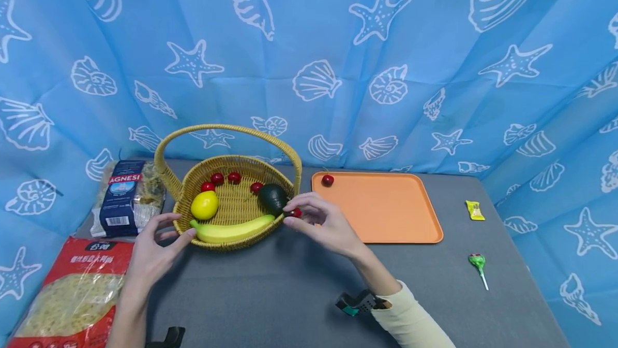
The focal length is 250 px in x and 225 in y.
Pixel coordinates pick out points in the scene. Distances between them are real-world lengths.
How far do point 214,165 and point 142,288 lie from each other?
325 millimetres

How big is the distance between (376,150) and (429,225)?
9.44 inches

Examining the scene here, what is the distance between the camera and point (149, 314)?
0.445m

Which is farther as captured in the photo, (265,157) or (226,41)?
(265,157)

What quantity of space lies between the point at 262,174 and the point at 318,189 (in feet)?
0.512

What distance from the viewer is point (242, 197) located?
0.615 meters

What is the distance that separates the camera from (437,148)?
641mm

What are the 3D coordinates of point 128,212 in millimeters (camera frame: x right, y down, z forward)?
(-386, 92, 513)

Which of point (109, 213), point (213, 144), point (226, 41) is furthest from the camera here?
point (213, 144)

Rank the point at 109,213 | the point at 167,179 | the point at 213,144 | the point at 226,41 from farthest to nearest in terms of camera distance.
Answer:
the point at 213,144, the point at 109,213, the point at 167,179, the point at 226,41

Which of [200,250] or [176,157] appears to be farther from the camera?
[176,157]

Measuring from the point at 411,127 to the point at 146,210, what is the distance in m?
0.639

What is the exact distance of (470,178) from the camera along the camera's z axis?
720mm

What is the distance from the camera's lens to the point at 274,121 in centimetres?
57.0

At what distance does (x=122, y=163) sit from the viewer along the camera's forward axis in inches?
23.10

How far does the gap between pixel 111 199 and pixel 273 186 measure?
0.350 metres

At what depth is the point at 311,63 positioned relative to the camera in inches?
18.03

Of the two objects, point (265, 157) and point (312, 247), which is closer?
point (312, 247)

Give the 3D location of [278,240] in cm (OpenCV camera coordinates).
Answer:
(-7.0, 17.0, 55.6)

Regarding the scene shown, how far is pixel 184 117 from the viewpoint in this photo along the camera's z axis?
55.8cm

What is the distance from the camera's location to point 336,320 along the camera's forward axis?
456 millimetres

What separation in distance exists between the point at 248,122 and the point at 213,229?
0.275 meters

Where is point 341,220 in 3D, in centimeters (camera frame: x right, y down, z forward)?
(5.3, 8.5, 40.6)
